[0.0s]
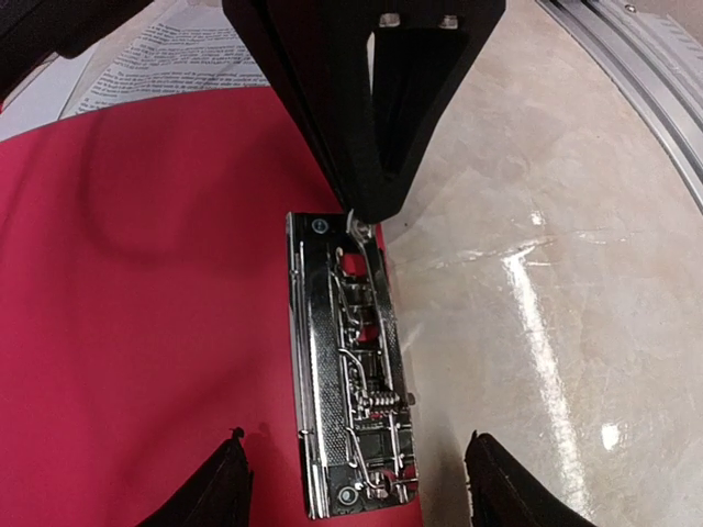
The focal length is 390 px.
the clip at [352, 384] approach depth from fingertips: 0.020 m
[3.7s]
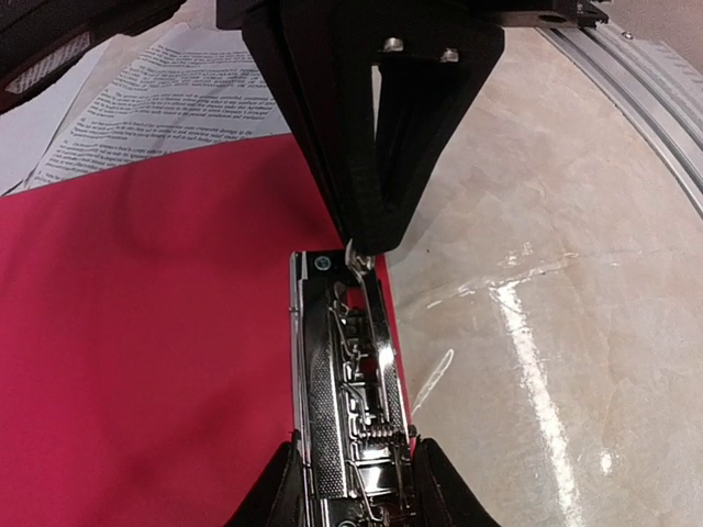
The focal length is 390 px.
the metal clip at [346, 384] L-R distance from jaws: 0.003 m left
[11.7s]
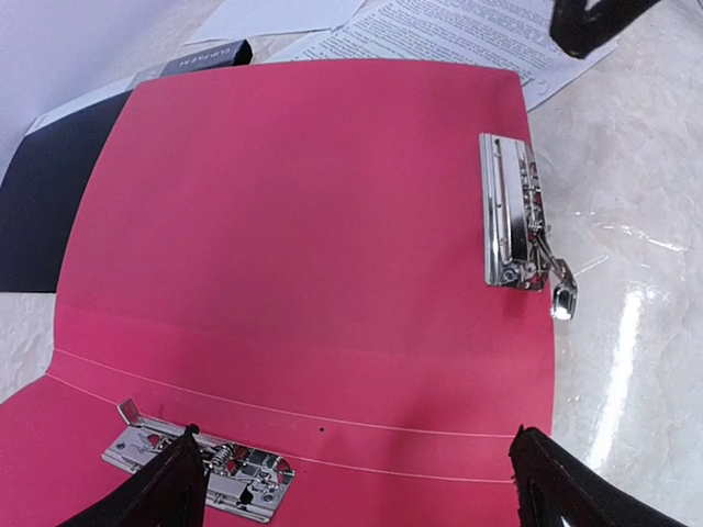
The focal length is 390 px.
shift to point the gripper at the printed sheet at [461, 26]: 0.094 m right, then 0.146 m up
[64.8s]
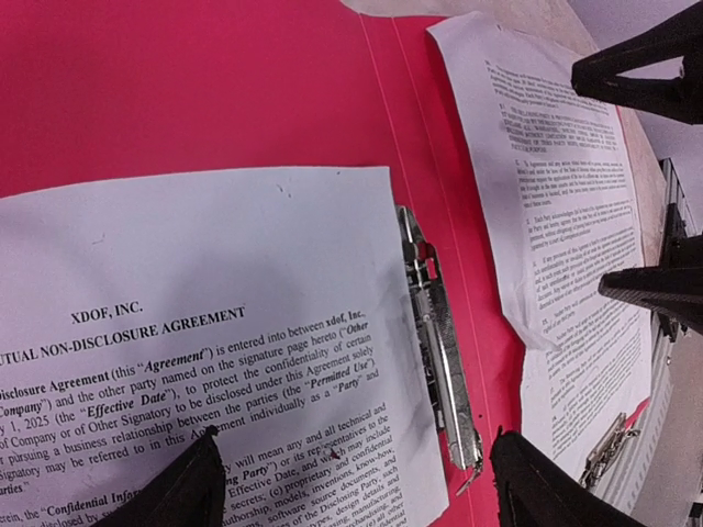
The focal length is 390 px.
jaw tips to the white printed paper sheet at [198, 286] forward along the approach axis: 0.029 m
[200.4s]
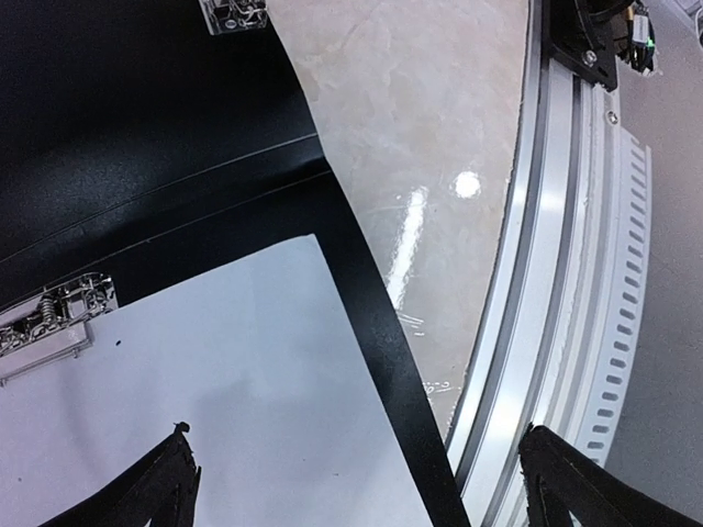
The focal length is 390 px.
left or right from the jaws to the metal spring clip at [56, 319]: left
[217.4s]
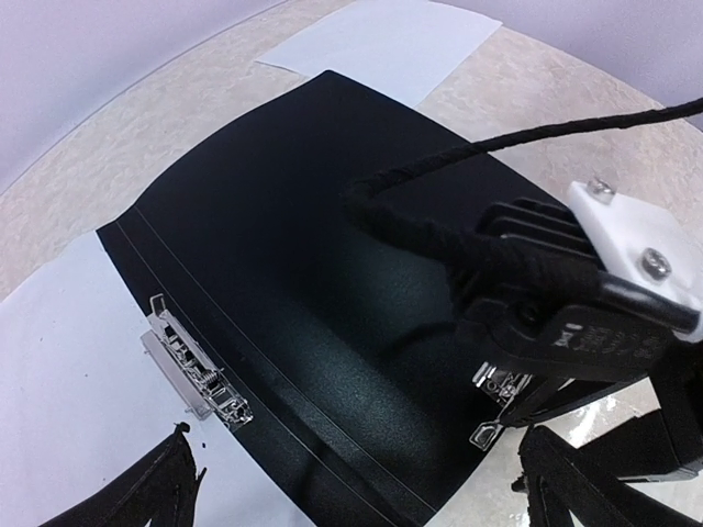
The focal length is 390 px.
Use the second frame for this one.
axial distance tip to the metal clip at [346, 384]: 0.020 m
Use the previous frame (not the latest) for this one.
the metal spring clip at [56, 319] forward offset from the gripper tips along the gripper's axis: 0.052 m
